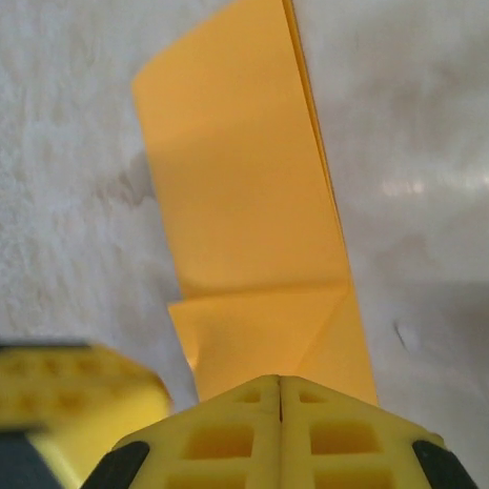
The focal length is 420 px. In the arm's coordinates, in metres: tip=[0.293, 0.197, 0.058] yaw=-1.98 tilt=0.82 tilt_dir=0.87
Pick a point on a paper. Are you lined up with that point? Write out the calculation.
Paper: at (225, 105)
Spot straight below the gripper: (391, 329)
Error right in the image ≈ -0.075 m
Error up in the image ≈ 0.070 m
Image right, in the arm's axes = (cos(yaw), sin(yaw)) = (cos(-1.98), sin(-1.98)) = (-0.398, -0.917)
Image up, in the arm's axes = (-sin(yaw), cos(yaw)) = (0.917, -0.398)
Move = error right × image right + error up × image up = -0.075 × (-0.398, -0.917) + 0.070 × (0.917, -0.398) = (0.094, 0.041) m
Goal = tip + move = (0.293, 0.197) + (0.094, 0.041) = (0.387, 0.238) m
Length of the move = √(0.094² + 0.041²) = 0.103 m
Lined up (within 0.02 m)? 0.103 ≥ 0.02, so no
